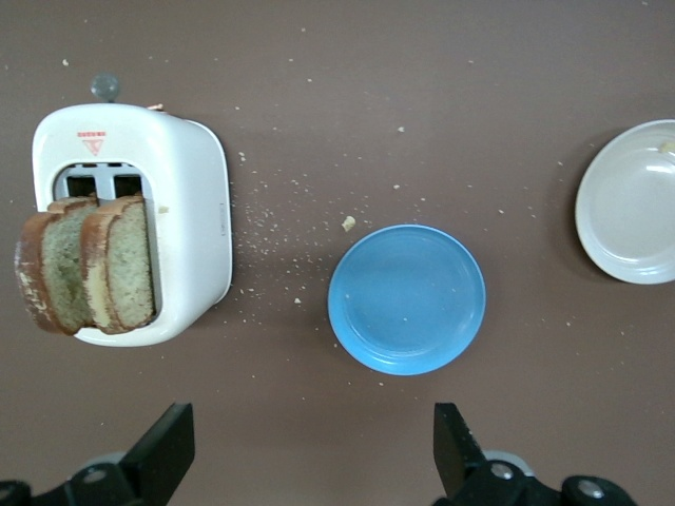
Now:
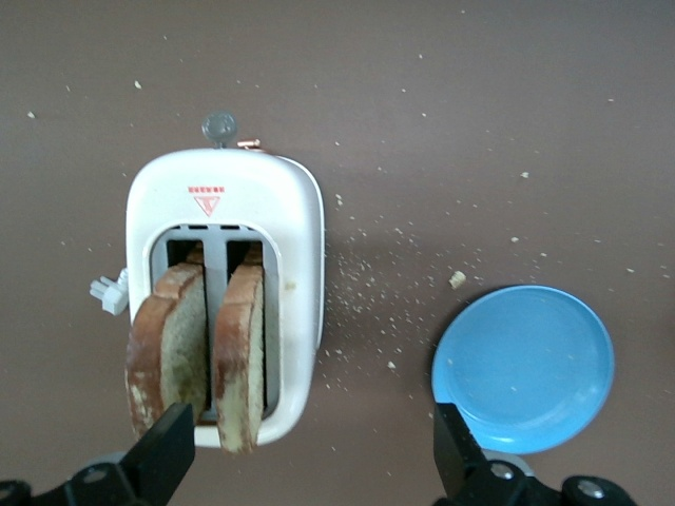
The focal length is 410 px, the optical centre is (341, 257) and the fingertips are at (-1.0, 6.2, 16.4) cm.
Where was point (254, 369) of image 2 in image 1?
[133, 274]
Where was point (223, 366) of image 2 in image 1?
[85, 255]
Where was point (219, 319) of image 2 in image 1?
[85, 222]
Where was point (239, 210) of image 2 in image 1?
[119, 150]
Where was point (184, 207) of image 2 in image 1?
[75, 149]
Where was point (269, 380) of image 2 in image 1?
[156, 289]
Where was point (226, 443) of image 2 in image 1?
[97, 318]
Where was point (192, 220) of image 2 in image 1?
[83, 160]
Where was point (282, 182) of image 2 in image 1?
[152, 127]
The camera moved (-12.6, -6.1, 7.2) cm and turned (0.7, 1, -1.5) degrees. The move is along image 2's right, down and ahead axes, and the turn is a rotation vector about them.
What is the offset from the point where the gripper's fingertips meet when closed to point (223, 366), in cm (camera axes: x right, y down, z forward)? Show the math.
Match in image 1: (85, 255)
Lens distortion: small
Corrected for the turn = (85, 255) rotated by (-0.7, -1, 1.5) degrees = (75, 253)
Shift in x = 75 − 223 = -148 px
Pixels from centre = 75 − 341 = -266 px
Depth = (focal length × move right − pixels from centre × move ahead) / shift = (410 × (-12.6) − (-266) × 7.2) / (-148) = (-5166 − (-1915.2)) / (-148) = -3250.8 / (-148) = 22.0 cm
Right of the camera = (x − centre x) × depth / focal length = (223 − 341) × 22.0 / 410 = -6.3 cm
Down from the camera = (y − centre y) × depth / focal length = (366 − 257) × 22.0 / 410 = 5.8 cm
From the fingertips = (right, down, depth) − fingertips = (-6.3, 5.8, 22.0) − (-1.0, 6.2, 16.4) = (-5.3, -0.4, 5.6) cm
Would closing now pinch that exact spot? no
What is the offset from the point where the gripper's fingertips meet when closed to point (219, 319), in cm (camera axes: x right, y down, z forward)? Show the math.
Match in image 1: (85, 222)
Lens distortion: small
Corrected for the turn = (85, 222) rotated by (-0.7, -1, 1.5) degrees = (76, 220)
Shift in x = 76 − 219 = -143 px
Pixels from centre = 76 − 341 = -265 px
Depth = (focal length × move right − pixels from centre × move ahead) / shift = (410 × (-12.6) − (-265) × 7.2) / (-143) = (-5166 − (-1908)) / (-143) = -3258 / (-143) = 22.8 cm
Right of the camera = (x − centre x) × depth / focal length = (219 − 341) × 22.8 / 410 = -6.8 cm
Down from the camera = (y − centre y) × depth / focal length = (319 − 257) × 22.8 / 410 = 3.4 cm
From the fingertips = (right, down, depth) − fingertips = (-6.8, 3.4, 22.8) − (-1.0, 6.2, 16.4) = (-5.8, -2.8, 6.4) cm
Would closing now pinch that exact spot? no
